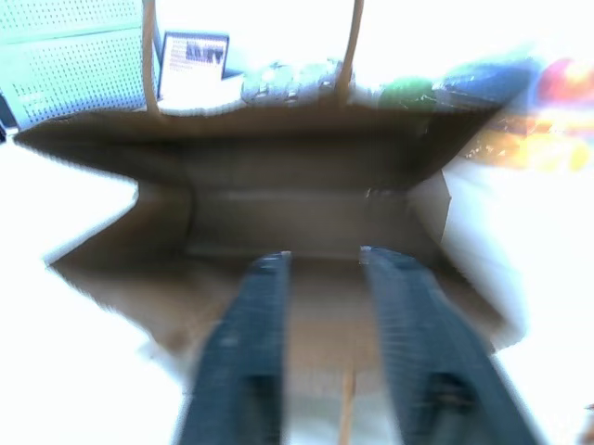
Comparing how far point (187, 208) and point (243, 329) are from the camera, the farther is point (187, 208).
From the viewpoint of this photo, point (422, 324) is 6.9cm away.
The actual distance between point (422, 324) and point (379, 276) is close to 1.6cm.
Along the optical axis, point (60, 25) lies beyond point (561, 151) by 49.7cm.
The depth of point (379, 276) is 8.2cm.
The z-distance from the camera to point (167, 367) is 19.6cm.
